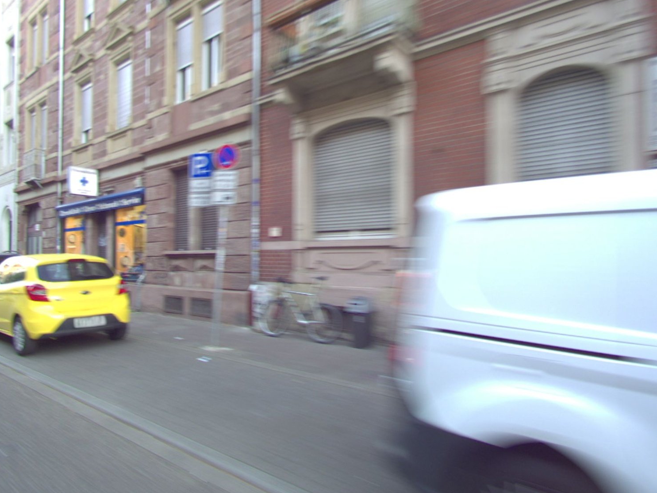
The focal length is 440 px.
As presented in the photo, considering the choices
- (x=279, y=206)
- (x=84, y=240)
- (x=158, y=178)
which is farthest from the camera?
(x=84, y=240)

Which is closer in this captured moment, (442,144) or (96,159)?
(442,144)

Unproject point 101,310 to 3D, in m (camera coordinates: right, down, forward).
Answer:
(-3.67, 1.01, 6.88)

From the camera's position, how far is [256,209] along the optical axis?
875cm

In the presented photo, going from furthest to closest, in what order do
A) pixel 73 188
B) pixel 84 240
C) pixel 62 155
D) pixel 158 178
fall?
pixel 62 155
pixel 84 240
pixel 73 188
pixel 158 178

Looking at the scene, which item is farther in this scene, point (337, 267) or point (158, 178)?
point (158, 178)

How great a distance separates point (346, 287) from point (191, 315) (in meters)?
4.11

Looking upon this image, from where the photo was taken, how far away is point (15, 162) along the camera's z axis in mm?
17307

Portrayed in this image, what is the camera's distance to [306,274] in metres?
7.94

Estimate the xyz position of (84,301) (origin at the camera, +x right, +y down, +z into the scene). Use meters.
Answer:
(-3.85, 0.84, 6.69)

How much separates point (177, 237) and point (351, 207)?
200 inches

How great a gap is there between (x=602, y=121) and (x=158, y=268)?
9207 millimetres

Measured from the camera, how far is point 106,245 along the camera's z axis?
498 inches

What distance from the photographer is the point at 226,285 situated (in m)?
9.10

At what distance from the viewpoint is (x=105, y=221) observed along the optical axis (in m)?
13.3

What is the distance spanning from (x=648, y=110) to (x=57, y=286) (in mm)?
8010

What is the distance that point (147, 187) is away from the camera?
36.3 ft

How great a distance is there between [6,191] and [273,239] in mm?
16416

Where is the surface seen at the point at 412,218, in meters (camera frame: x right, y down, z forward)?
(1.26, -0.41, 6.80)

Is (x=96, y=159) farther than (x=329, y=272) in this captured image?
Yes

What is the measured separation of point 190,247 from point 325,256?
3828mm

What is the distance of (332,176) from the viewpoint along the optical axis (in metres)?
7.94

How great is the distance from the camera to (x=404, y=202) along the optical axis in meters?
6.86
